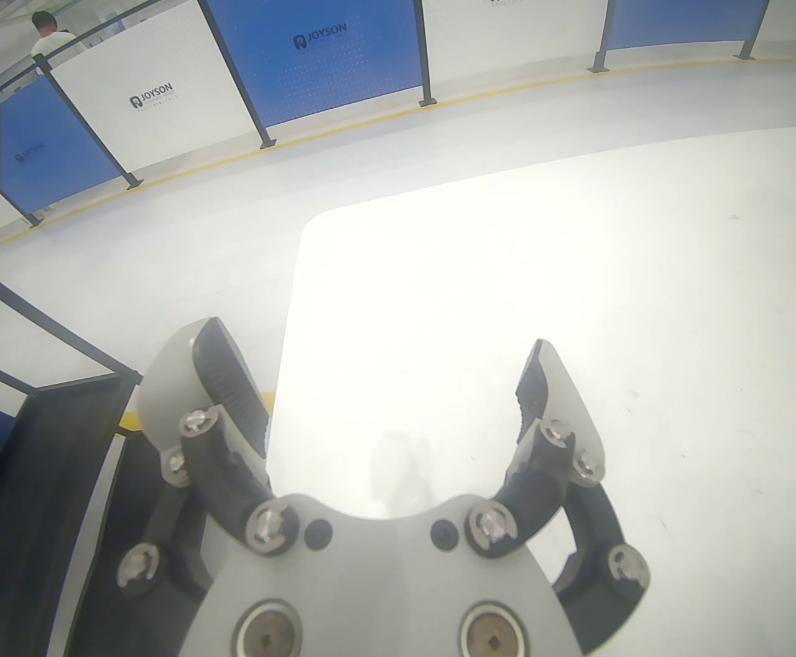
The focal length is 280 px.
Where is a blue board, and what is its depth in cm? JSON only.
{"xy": [302, 58], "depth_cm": 191.5}
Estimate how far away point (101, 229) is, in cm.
224.1
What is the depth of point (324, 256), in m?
0.408
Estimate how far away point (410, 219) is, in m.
0.417
